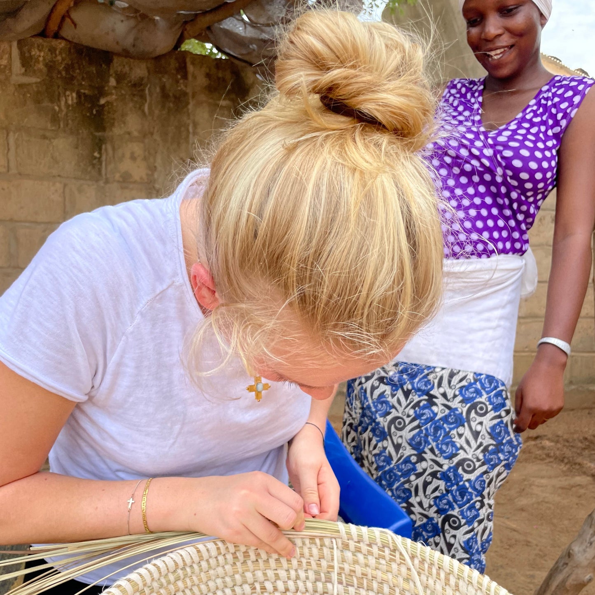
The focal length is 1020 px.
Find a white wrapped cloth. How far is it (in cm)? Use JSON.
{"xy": [476, 316], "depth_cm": 240.3}
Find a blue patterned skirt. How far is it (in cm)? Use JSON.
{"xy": [435, 449], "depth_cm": 233.3}
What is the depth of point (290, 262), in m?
1.607
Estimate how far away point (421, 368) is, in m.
2.408
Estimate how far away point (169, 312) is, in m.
1.864
